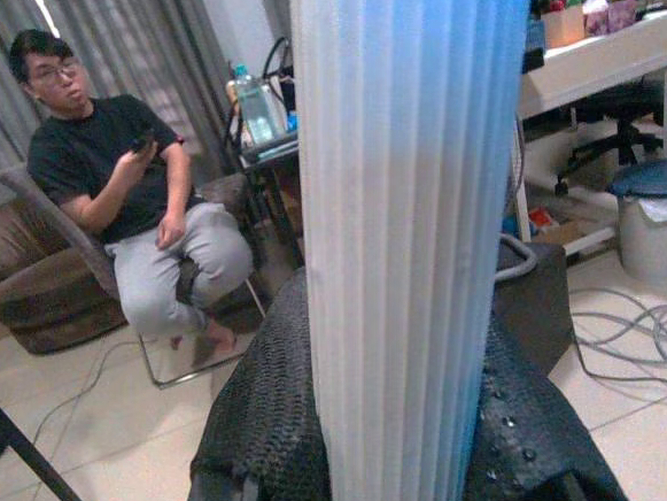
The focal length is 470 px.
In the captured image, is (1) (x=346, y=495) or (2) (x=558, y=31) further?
(2) (x=558, y=31)

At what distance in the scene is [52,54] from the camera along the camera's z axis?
4.115 feet

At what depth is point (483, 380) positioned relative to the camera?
0.062 m

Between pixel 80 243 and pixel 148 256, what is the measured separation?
198 millimetres

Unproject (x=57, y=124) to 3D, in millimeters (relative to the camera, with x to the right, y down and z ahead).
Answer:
(-799, -364, 1333)

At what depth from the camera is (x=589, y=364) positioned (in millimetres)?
1095

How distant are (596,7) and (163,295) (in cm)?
140.9

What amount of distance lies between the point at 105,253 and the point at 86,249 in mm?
53

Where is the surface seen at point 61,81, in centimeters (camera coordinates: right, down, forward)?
(-74.8, -46.5, 126.5)

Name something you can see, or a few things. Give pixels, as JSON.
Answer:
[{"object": "pale blue broom handle", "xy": [404, 212]}, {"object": "person", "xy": [134, 212]}]

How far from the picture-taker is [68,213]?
1331 mm

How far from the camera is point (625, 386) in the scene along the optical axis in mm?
1020

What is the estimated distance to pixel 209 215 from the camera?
137.9cm

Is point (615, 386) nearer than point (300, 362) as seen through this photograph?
No

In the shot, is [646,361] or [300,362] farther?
[646,361]

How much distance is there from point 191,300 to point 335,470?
1.425 m

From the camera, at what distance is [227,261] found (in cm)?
128.9

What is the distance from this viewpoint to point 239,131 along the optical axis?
1.221m
